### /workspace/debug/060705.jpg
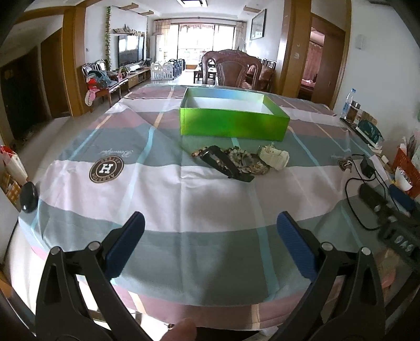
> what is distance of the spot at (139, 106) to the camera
53.6 cm
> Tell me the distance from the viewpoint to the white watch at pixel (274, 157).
29.8 cm
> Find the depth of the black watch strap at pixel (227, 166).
28.2 cm
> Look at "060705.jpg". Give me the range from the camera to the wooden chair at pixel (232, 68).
102.2 cm
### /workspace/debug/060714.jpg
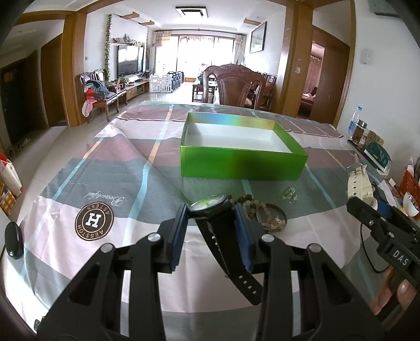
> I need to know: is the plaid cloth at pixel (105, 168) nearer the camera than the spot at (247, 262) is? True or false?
False
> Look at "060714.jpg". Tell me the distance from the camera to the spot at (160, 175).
31.8 cm
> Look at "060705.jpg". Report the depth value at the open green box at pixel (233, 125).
37.3 cm
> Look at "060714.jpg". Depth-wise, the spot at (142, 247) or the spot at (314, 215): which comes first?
The spot at (142, 247)
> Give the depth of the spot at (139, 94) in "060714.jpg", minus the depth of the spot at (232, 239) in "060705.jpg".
384.6 cm
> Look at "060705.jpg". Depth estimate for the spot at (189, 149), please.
34.8 cm
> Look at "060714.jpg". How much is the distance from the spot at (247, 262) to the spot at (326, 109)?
348.7 cm
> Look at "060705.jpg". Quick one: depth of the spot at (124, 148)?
33.2 cm
